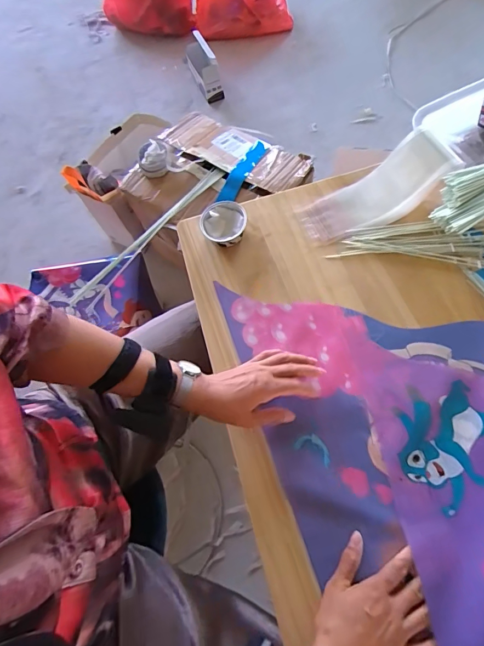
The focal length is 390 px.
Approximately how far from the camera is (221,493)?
1086mm

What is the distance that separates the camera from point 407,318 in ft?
2.020

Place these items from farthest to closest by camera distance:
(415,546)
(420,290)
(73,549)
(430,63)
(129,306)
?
(430,63) → (129,306) → (420,290) → (415,546) → (73,549)

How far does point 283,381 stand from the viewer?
534mm

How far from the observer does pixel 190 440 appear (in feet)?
3.770

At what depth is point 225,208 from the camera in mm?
685

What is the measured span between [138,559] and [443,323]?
56.4 centimetres

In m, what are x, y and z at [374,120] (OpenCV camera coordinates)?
(0.540, -0.827, 1.472)

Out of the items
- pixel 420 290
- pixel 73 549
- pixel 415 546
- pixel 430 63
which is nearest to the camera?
pixel 73 549

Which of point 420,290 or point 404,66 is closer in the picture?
point 420,290

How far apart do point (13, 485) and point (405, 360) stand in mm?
511

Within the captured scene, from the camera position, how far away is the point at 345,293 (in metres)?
0.635

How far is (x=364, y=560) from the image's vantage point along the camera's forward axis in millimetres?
523

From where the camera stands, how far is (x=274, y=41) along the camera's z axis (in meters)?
1.686

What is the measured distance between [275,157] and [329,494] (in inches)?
32.02

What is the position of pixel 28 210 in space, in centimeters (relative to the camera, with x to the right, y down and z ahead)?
(-79.0, -42.9, 145.8)

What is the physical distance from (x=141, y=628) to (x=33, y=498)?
32.3 centimetres

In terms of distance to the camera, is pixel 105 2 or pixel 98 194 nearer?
pixel 98 194

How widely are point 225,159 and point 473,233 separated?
2.132ft

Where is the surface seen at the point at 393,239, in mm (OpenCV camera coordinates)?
(268, -149, 657)

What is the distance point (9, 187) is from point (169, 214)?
3.320 ft

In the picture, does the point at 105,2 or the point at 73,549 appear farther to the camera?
the point at 105,2

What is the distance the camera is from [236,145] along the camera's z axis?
3.418ft
